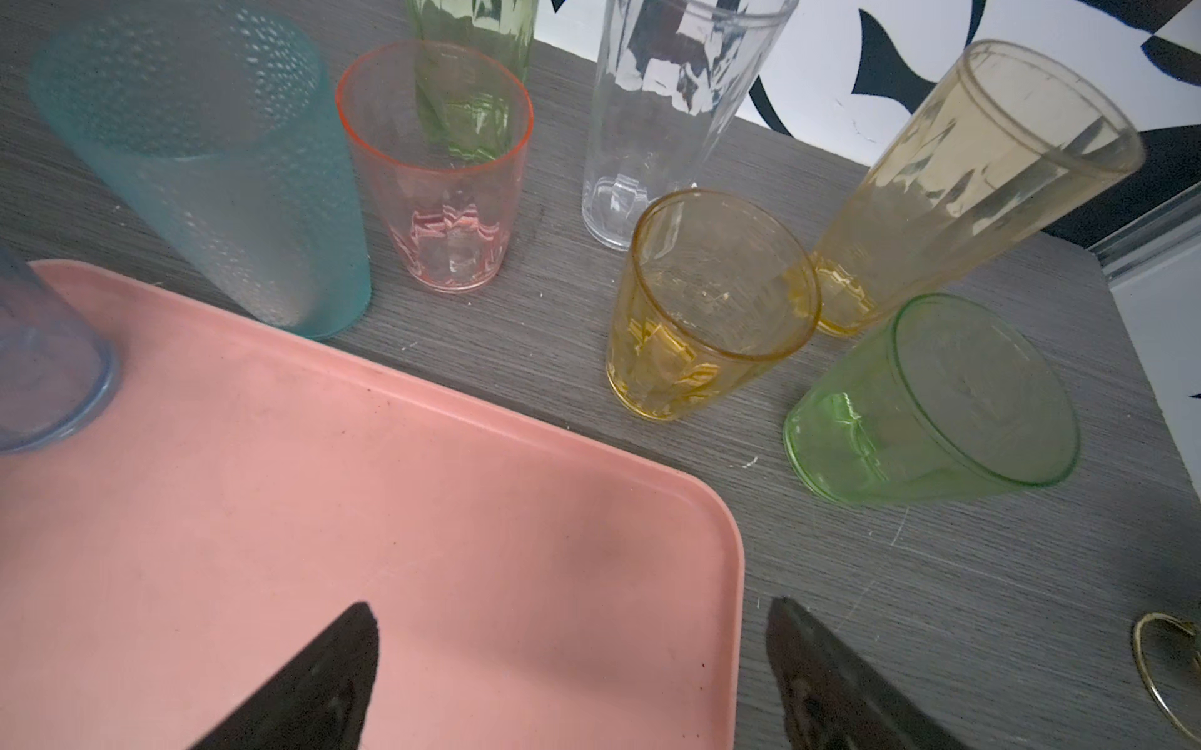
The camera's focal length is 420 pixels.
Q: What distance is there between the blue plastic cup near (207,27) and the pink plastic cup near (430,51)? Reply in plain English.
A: Taking depth into account, the blue plastic cup near (207,27) and the pink plastic cup near (430,51) are 3 inches apart.
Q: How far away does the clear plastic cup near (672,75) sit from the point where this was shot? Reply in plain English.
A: In this image, the depth of the clear plastic cup near (672,75) is roughly 8 inches.
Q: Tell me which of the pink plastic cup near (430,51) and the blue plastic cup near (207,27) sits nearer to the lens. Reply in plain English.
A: In this photo, of the pink plastic cup near (430,51) and the blue plastic cup near (207,27), the one closer to the camera is the blue plastic cup.
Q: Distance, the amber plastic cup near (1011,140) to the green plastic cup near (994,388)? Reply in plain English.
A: The real-world distance between the amber plastic cup near (1011,140) and the green plastic cup near (994,388) is approximately 4 inches.
